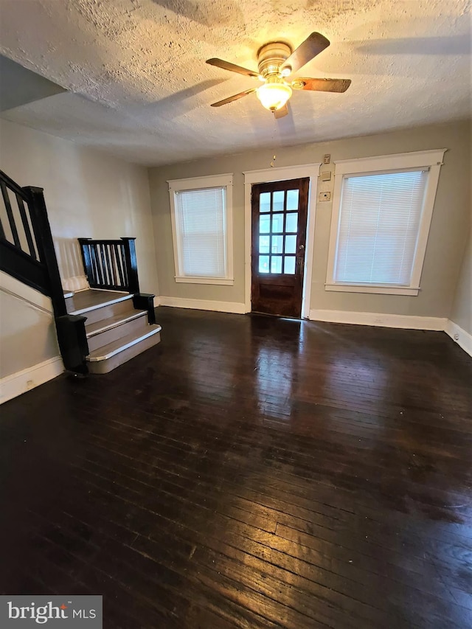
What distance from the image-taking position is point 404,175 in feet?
11.3

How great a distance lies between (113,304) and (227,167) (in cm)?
287

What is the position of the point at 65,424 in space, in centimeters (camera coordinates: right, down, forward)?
(-135, 87, 203)

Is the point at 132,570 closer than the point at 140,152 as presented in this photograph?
Yes

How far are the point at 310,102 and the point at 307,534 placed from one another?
3.40m

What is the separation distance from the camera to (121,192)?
14.2ft

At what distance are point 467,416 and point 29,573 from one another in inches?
114

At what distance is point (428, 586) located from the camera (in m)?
1.05

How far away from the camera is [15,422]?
2062 millimetres

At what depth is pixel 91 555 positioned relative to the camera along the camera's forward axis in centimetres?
118

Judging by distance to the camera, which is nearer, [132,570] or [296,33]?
[132,570]

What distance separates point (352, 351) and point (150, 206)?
4349 mm

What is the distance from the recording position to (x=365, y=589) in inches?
41.1

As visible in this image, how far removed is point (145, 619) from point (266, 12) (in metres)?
3.02

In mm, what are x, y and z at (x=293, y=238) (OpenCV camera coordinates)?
(918, -1219, 4137)

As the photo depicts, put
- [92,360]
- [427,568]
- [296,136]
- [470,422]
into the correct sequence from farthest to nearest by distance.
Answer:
[296,136] > [92,360] > [470,422] > [427,568]

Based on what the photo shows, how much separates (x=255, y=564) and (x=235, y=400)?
3.89 ft

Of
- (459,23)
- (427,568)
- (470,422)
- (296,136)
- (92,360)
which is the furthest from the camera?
(296,136)

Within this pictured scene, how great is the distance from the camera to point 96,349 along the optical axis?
2.85 metres

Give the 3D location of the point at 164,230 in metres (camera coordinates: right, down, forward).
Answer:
(-1.39, -1.63, 5.00)

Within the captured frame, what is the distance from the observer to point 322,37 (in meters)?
1.30

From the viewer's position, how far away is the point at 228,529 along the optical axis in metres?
1.27

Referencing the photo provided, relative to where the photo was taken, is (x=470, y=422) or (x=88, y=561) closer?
(x=88, y=561)
